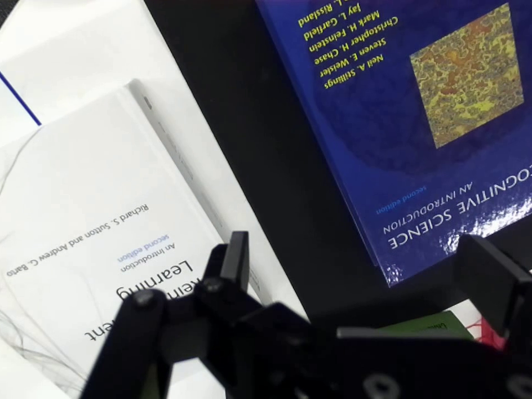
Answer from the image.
A gripper closing on the mottled yellow-brown square @ (470, 78) needs an opening of about 7.4 cm.
The Cognitive Science book @ (398, 130) sits 27.4 cm from the camera.
